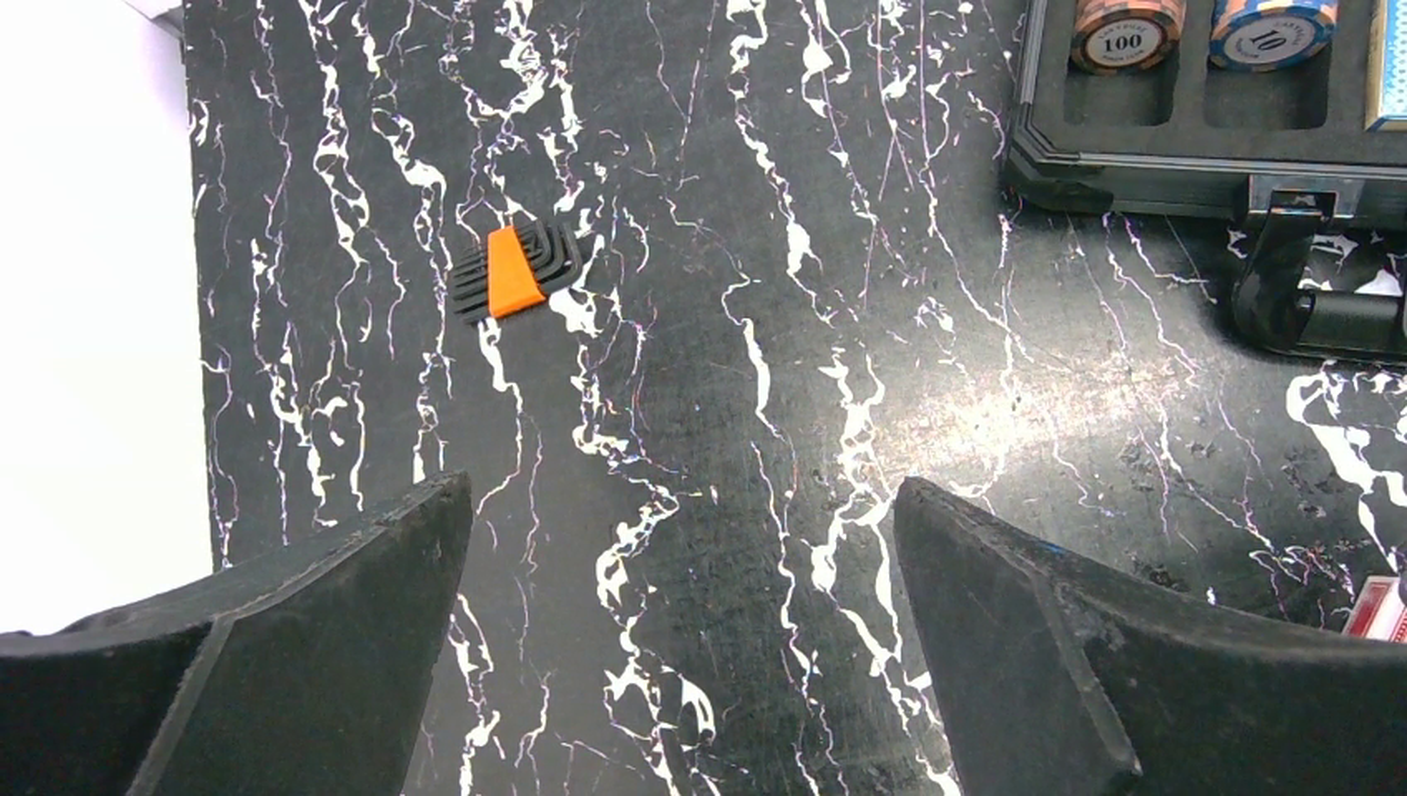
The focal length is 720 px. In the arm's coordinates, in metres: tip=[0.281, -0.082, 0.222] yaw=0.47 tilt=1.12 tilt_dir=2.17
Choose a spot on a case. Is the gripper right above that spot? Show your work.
Case: pixel (1185, 140)
Going straight down, the gripper lands at: (791, 538)
Gap right in the picture ≈ 0.168 m
Gap up in the picture ≈ 0.152 m
Picture right, in the arm's axes = (cos(yaw), sin(yaw)) = (cos(0.47), sin(0.47)) = (0.892, 0.453)
Picture up, in the arm's axes = (-sin(yaw), cos(yaw)) = (-0.453, 0.892)
Move = gap right × picture right + gap up × picture up = 0.168 × (0.892, 0.453) + 0.152 × (-0.453, 0.892) = (0.081, 0.212) m
Target = tip + move = (0.281, -0.082) + (0.081, 0.212) = (0.362, 0.130) m
Length of the move = √(0.081² + 0.212²) = 0.227 m
Lined up (within 0.02 m)? 0.227 ≥ 0.02, so no
